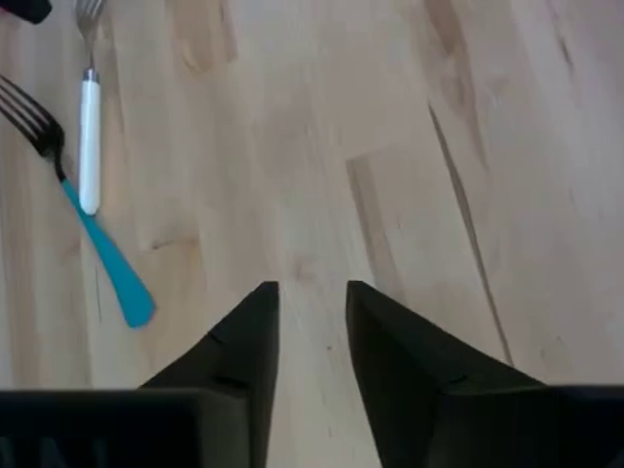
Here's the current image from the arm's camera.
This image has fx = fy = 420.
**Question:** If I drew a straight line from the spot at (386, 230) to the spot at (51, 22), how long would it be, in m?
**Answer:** 0.299 metres.

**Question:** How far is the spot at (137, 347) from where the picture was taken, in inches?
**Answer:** 9.2 inches.

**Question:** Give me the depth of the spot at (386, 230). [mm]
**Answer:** 195 millimetres.

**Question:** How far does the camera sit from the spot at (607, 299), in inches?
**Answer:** 6.4 inches.

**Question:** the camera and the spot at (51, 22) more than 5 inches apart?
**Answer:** Yes.

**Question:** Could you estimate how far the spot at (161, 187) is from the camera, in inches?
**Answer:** 9.5 inches.

